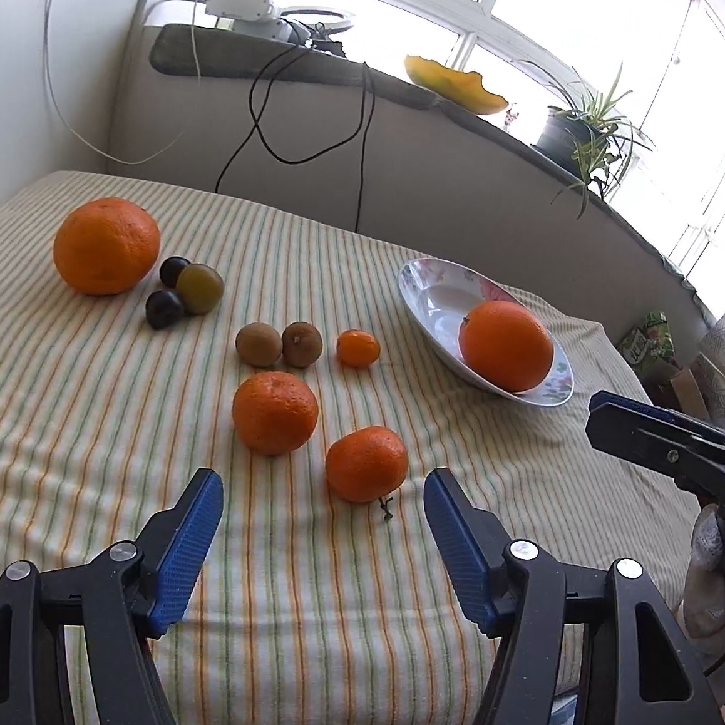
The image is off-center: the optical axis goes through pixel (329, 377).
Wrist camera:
Prompt: What is the camera-relative position of the tiny mandarin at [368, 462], in centimetres, with the axes x right, y up, z backward?
Response: (1.8, -3.7, -15.8)

Prompt: Identify the potted plant and give its position relative to the camera as x, y, z in centimetres, using the axes x right, y up, z backward.
Response: (43.2, 38.8, -43.1)

